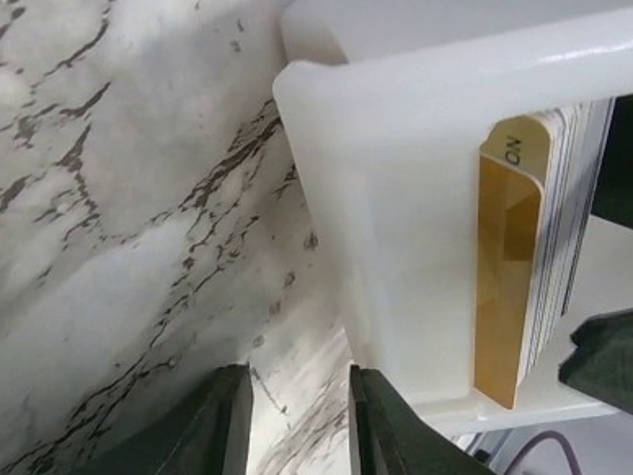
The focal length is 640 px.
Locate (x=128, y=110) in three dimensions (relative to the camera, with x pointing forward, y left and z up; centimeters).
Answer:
(10.1, 2.9, 1.9)

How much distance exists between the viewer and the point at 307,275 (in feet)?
0.537

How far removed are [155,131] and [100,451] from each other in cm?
6.3

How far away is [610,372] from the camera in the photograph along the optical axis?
0.310ft

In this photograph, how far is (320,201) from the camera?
10.9 cm

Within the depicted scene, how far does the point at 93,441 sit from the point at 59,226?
0.046 m

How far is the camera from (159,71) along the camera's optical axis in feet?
0.340

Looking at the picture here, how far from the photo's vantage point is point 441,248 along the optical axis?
0.116 m

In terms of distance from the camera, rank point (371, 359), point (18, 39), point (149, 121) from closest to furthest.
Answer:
point (18, 39) → point (149, 121) → point (371, 359)

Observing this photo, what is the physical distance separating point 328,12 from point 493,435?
0.465 meters

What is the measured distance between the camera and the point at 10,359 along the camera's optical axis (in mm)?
98

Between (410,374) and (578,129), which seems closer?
(578,129)

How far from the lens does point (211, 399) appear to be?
0.115 meters

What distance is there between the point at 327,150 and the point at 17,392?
62 mm

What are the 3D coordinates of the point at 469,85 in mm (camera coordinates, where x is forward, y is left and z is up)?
(91, -21, 21)

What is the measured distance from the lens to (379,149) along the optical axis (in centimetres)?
9.8

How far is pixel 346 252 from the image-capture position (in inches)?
4.53

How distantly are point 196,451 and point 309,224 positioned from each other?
0.076 m

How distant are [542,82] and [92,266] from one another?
7.4 centimetres

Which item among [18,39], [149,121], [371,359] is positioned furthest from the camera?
[371,359]

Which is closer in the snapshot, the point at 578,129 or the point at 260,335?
the point at 578,129

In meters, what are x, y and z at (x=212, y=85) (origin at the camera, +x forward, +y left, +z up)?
(0.114, 0.018, 0.026)

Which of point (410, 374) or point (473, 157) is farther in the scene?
point (410, 374)
